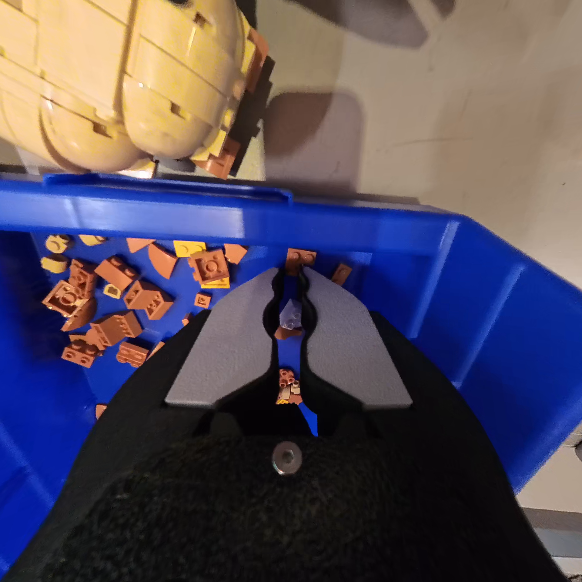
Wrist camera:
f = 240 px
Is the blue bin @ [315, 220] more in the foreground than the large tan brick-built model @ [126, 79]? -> No
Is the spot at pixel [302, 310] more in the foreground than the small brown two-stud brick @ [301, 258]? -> Yes
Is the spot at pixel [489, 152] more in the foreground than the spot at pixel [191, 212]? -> No
